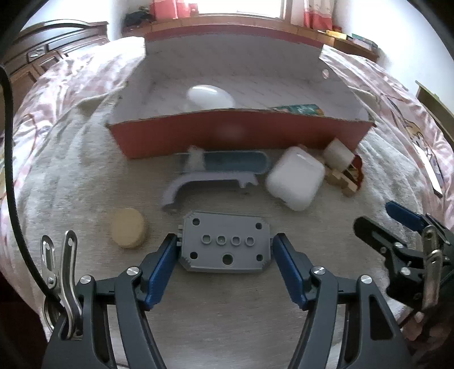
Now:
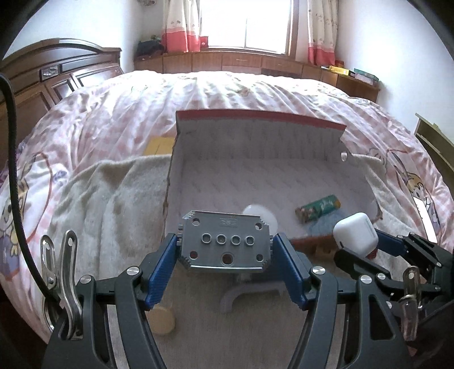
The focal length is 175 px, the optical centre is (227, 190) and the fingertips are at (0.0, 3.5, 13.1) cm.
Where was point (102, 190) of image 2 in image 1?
[75, 121]
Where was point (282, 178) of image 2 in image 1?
[254, 88]
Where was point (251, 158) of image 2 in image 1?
[222, 75]
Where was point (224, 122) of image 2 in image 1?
[190, 39]
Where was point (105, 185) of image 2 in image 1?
[79, 117]
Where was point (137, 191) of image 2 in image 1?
[106, 113]
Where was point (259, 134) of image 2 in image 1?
[228, 50]
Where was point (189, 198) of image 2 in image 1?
[153, 107]
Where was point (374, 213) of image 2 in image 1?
[364, 117]
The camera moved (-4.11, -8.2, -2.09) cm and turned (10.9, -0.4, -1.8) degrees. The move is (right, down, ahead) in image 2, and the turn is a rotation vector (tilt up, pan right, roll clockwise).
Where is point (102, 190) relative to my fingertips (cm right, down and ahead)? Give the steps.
In image 1: (75, 121)
Lens distortion: too large to triangulate
Depth by eye ≈ 22.6 cm
Right of the camera ≈ -19.9 cm
Down from the camera ≈ 0.0 cm
From the fingertips = (right, down, depth) − fingertips = (-19.9, 0.0, 22.6) − (0.0, 3.5, 13.1) = (-19.9, -3.5, 9.5) cm
If I closed now, would that point be between the fingertips? no
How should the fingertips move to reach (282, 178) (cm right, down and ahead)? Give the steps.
In image 1: (254, 88)
Lens distortion: too large to triangulate
Depth by eye ≈ 26.3 cm
Right of the camera ≈ 8.5 cm
Down from the camera ≈ -2.0 cm
From the fingertips = (right, down, depth) − fingertips = (8.5, -2.0, 26.3) − (0.0, 3.5, 13.1) = (8.5, -5.5, 13.2) cm
If I closed now, would that point be between the fingertips? no
